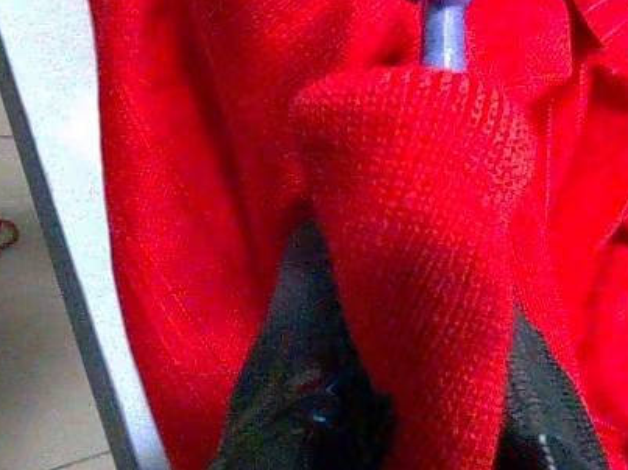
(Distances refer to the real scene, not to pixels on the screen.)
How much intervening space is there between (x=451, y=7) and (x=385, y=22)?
1.1cm

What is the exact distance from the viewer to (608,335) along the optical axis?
190 millimetres

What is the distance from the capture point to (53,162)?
9.33 inches

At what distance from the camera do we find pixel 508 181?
0.055 m

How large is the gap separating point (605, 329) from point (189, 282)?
0.137 metres

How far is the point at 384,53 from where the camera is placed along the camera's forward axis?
86mm

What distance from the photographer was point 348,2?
0.090m

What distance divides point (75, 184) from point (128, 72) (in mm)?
130

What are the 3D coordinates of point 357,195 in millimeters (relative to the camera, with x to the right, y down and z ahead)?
(4, -4, 56)

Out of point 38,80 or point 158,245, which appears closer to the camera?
point 158,245

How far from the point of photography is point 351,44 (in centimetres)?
8.5

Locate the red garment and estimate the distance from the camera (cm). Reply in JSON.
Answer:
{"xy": [432, 305], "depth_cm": 5.3}

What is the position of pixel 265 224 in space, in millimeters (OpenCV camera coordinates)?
(-8, -2, 101)

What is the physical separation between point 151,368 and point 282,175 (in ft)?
0.141

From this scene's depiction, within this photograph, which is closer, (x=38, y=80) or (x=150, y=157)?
(x=150, y=157)

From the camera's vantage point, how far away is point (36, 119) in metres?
0.245

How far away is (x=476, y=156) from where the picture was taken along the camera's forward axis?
2.10 inches

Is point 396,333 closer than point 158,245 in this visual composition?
Yes
